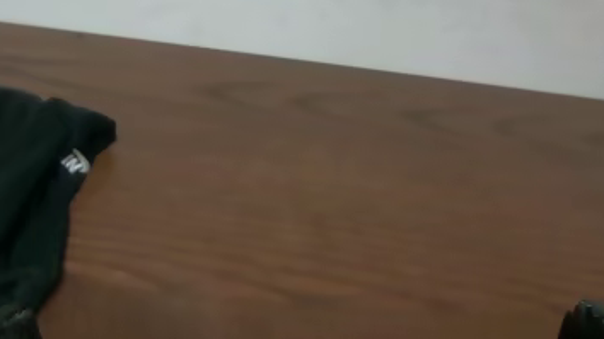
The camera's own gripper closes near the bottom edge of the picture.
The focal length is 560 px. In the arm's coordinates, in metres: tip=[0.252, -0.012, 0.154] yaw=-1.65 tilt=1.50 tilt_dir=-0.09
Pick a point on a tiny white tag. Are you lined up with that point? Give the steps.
Tiny white tag: at (72, 162)
Going straight down, the gripper lands: below the image
Gap right in the image ~ -0.132 m
Gap up in the image ~ 0.248 m
Image right, in the arm's axes = (cos(yaw), sin(yaw)) = (cos(-1.65), sin(-1.65)) = (-0.079, -0.997)
Image up, in the arm's axes = (-sin(yaw), cos(yaw)) = (0.997, -0.079)
Move = gap right * image right + gap up * image up = -0.132 * (-0.079, -0.997) + 0.248 * (0.997, -0.079) = (0.258, 0.112) m
Goal = tip + move = (0.252, -0.012) + (0.258, 0.112) = (0.510, 0.100) m
Length of the move = sqrt(0.258**2 + 0.112**2) = 0.281 m
Lined up (within 0.02 m)? 0.281 >= 0.02, so no
